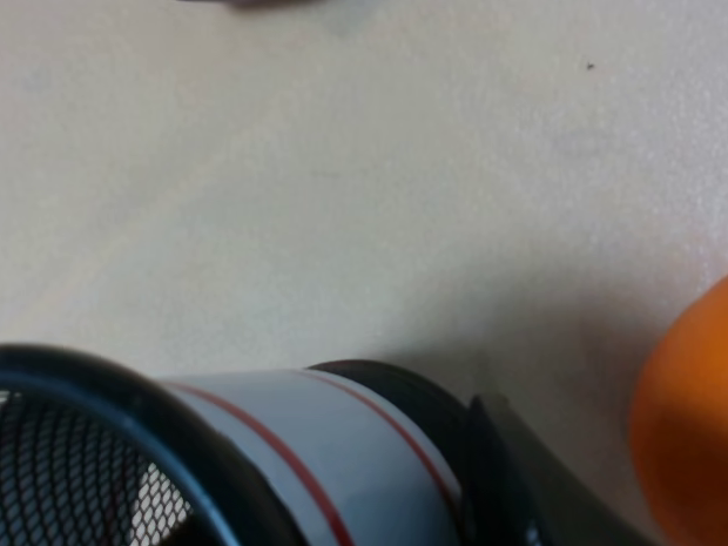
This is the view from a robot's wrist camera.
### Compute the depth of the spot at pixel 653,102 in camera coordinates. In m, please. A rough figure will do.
0.17 m

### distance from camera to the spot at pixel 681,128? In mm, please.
171 mm

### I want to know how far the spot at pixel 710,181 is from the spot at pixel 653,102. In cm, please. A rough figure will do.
2 cm

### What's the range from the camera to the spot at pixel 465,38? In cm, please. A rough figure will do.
19 cm

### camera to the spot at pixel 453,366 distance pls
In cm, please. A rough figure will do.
18 cm

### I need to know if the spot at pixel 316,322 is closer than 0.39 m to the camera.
yes

